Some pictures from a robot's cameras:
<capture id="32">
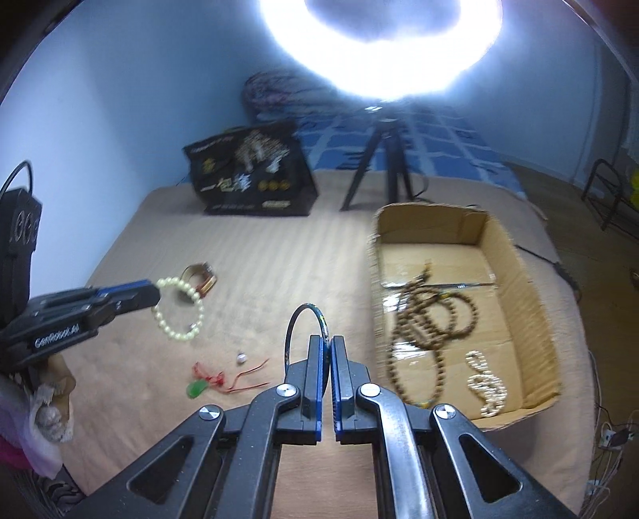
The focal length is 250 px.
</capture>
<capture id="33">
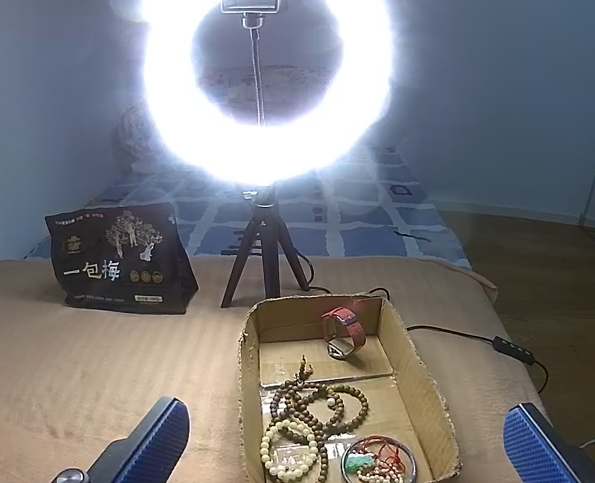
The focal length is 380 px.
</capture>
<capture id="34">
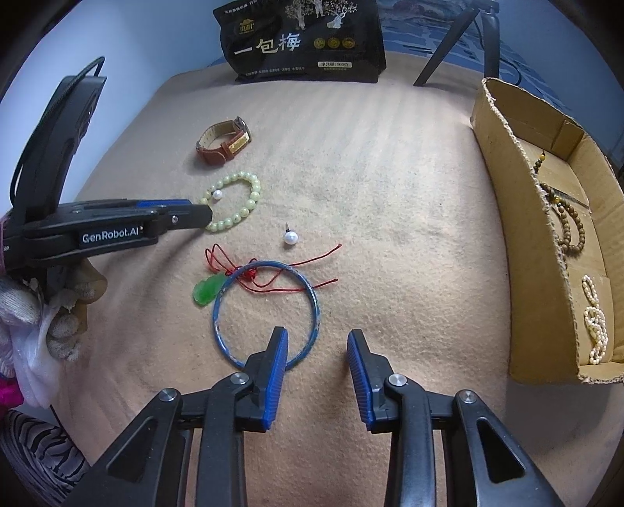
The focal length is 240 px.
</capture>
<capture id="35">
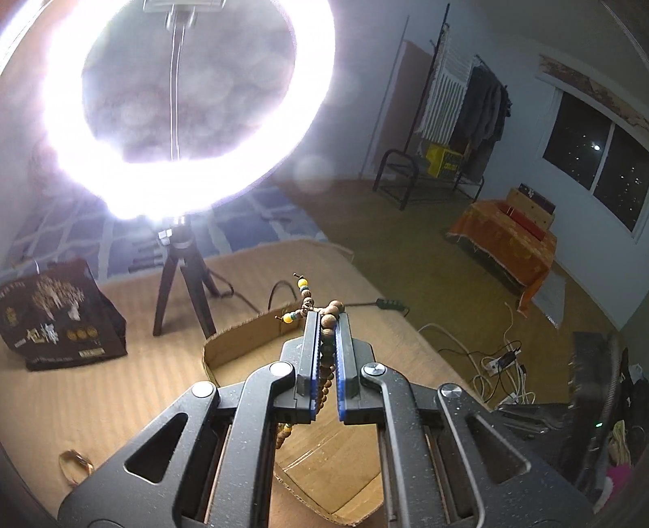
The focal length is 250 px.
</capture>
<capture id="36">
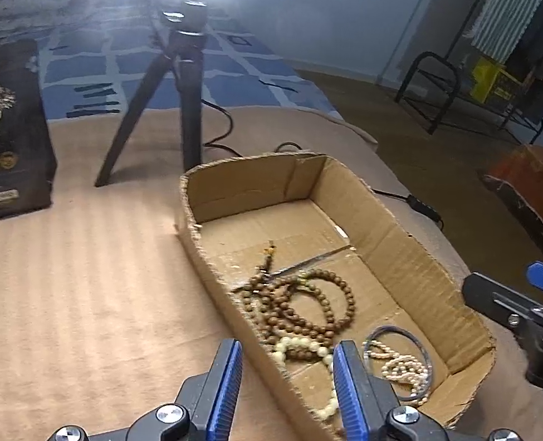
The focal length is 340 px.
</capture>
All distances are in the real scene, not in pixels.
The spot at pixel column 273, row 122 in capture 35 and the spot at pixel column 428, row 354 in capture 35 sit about 16.7 inches from each other.
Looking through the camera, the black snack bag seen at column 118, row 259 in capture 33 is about 21.1 inches away.
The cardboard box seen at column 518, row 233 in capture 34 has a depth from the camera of 4.3 inches.
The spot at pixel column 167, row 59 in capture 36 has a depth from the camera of 10.2 inches.
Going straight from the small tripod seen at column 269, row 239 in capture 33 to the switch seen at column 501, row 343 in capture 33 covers 13.6 inches.
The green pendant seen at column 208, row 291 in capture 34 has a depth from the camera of 6.3 inches.
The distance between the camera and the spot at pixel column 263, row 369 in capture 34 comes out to 3.4 inches.
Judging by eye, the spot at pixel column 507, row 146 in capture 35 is 81.4 inches from the camera.
